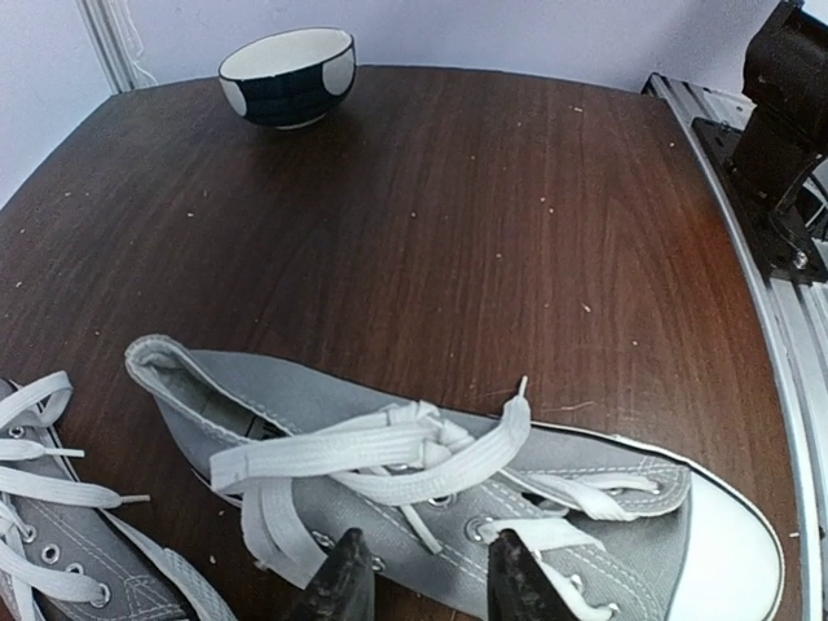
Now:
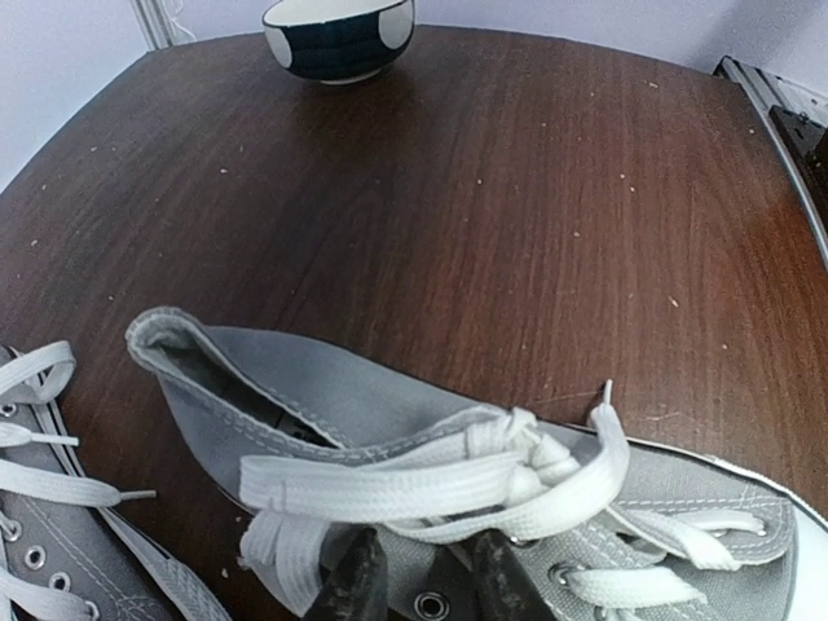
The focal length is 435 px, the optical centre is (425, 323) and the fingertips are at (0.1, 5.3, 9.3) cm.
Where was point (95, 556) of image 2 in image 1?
[103, 546]
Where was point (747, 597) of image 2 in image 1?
[646, 545]
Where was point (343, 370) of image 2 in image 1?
[300, 381]
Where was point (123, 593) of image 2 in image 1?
[130, 573]
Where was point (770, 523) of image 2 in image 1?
[665, 484]
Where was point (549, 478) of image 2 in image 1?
[453, 451]
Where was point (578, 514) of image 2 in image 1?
[476, 475]
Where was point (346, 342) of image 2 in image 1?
[303, 359]
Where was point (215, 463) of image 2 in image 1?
[199, 460]
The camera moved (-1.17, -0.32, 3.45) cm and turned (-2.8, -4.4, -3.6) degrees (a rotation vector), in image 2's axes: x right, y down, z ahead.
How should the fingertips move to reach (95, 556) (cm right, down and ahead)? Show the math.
Same point in image 1: (103, 546)
Lens distortion: too large to triangulate
Depth by eye ≈ 9.7 cm
Right of the camera ≈ -10.5 cm
Down from the camera ≈ 7.4 cm
Offset = (right, down, depth) - fingertips = (-10.5, 7.4, 9.7) - (0.1, 5.3, 9.3) = (-10.6, 2.1, 0.4) cm
Between the fingers? no
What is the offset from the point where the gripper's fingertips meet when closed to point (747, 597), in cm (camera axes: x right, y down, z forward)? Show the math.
Same point in image 1: (646, 545)
Lens distortion: too large to triangulate
Depth by eye ≈ 7.7 cm
Right of the camera ≈ 8.4 cm
Down from the camera ≈ 7.2 cm
Offset = (right, down, depth) - fingertips = (8.4, 7.2, 7.7) - (0.1, 5.3, 9.3) = (8.3, 1.9, -1.6) cm
Between the fingers? no
